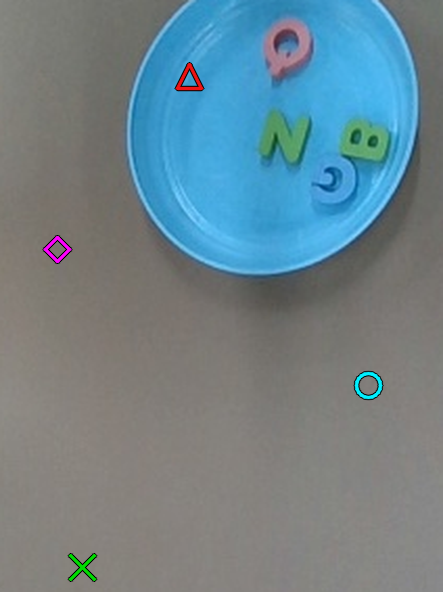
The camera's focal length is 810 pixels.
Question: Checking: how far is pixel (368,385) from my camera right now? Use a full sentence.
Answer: The distance between the lens and pixel (368,385) is 516 mm.

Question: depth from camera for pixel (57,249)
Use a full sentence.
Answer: The distance from the camera to pixel (57,249) is 615 mm.

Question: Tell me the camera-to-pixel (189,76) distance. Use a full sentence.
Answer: Pixel (189,76) sits 576 mm from the camera.

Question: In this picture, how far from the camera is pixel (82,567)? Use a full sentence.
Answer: From the lens, pixel (82,567) is about 583 mm away.

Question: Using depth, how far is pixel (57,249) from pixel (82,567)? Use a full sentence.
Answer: The segment joining pixel (57,249) and pixel (82,567) has a length of 235 mm.

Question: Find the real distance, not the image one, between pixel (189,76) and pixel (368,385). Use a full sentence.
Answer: Measured in 3D, the distance from pixel (189,76) to pixel (368,385) is 245 mm.

